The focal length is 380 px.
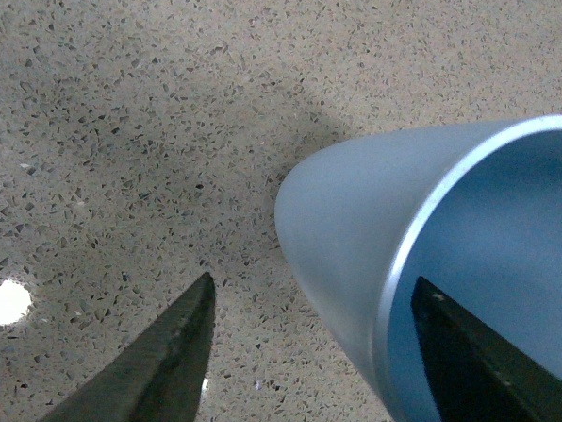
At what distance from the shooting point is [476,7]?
0.243 m

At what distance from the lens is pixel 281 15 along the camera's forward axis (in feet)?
0.574

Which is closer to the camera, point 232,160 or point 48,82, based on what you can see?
point 48,82

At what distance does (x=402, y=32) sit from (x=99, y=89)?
0.162 meters

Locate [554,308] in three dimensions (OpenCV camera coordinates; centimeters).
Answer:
(8.4, 3.0, 11.4)

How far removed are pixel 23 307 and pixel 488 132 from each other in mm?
145

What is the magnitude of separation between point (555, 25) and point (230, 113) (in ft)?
0.911

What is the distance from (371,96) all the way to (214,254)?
0.116 meters

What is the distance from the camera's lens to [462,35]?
0.771 feet

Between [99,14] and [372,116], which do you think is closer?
[99,14]

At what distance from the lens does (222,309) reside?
0.156m

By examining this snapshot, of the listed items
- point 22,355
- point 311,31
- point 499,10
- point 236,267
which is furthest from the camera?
point 499,10

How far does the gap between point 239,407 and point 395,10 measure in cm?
21.6

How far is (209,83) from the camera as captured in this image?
15.7 centimetres

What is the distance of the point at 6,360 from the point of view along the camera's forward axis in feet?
0.397

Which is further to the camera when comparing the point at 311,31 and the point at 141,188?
the point at 311,31

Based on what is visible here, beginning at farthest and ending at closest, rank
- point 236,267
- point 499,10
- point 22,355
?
1. point 499,10
2. point 236,267
3. point 22,355

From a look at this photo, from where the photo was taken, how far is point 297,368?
0.563 feet

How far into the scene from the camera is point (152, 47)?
14.7 centimetres

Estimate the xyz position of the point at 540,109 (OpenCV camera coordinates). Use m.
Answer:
(0.186, -0.072, 0.271)

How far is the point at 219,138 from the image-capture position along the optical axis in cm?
15.8

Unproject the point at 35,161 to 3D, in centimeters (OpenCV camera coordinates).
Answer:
(-8.4, -1.7, 12.7)

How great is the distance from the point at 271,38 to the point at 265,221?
0.083 m
